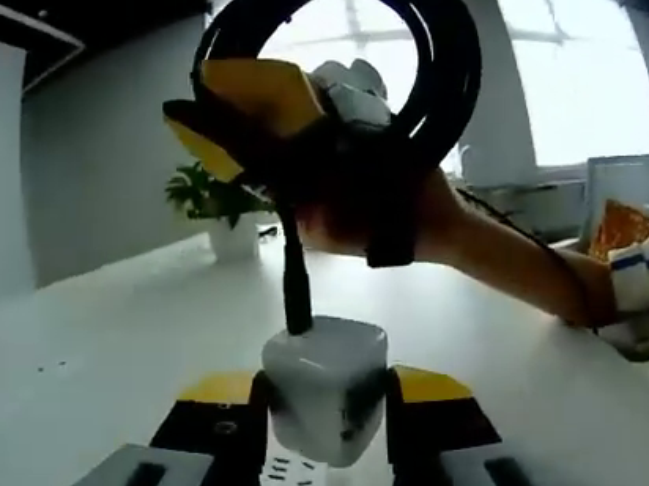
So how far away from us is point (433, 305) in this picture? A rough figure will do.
It's 41 cm away.
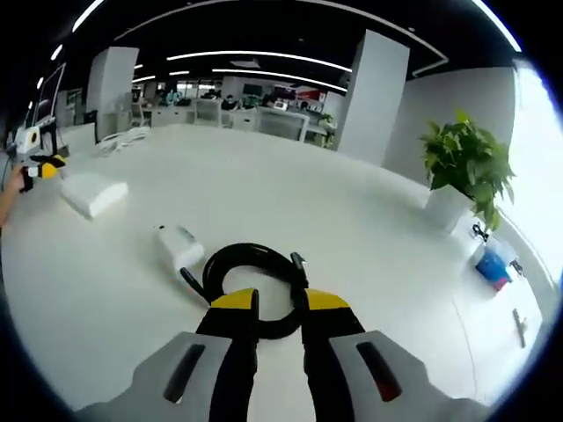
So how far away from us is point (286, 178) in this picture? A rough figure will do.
It's 50 cm away.
